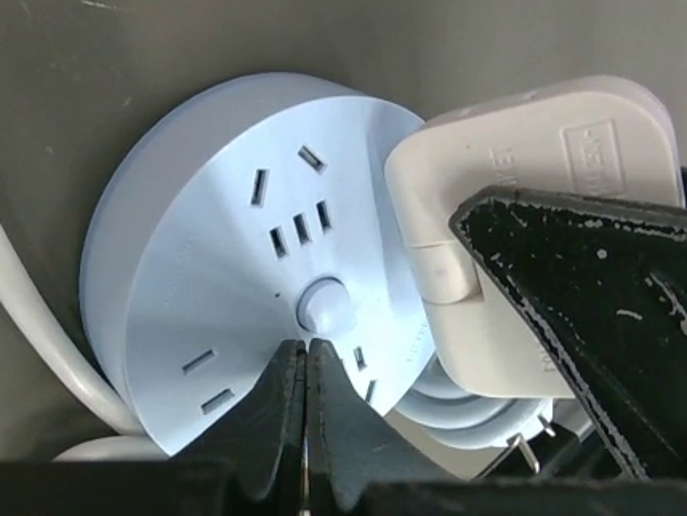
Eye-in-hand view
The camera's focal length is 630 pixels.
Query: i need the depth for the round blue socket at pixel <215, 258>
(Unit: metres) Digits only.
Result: 0.128
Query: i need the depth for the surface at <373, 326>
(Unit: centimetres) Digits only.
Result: 16.5
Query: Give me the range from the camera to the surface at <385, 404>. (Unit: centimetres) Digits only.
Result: 17.8
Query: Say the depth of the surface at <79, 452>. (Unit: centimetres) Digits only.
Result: 14.6
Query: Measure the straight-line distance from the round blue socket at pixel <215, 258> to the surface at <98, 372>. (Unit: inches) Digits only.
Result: 1.9
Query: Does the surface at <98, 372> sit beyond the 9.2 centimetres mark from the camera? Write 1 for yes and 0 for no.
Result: 1
